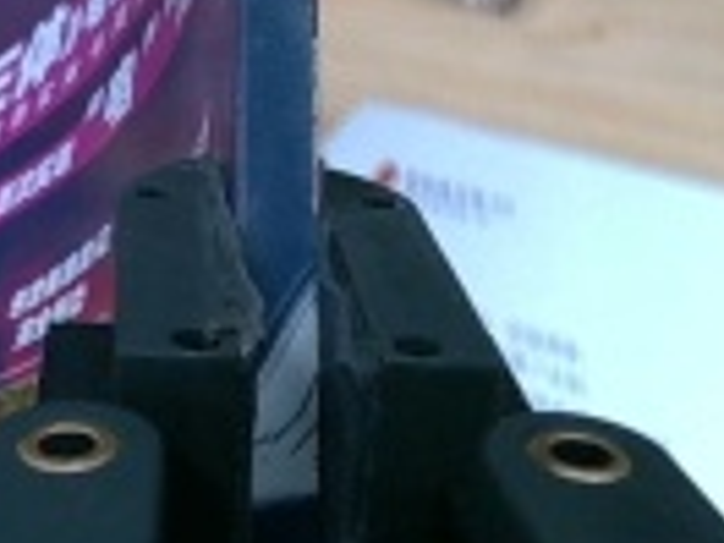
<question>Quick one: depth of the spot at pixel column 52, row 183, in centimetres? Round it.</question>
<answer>19 cm or so.</answer>
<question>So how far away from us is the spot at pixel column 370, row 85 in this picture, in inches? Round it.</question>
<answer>Somewhere near 13 in.</answer>
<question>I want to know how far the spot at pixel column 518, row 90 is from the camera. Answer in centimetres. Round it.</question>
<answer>Approximately 33 cm.</answer>
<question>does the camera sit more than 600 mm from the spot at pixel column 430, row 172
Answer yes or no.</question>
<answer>no</answer>
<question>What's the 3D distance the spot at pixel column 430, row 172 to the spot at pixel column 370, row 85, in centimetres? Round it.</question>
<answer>That's roughly 9 cm.</answer>
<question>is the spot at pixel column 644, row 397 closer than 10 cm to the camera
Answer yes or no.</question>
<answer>no</answer>
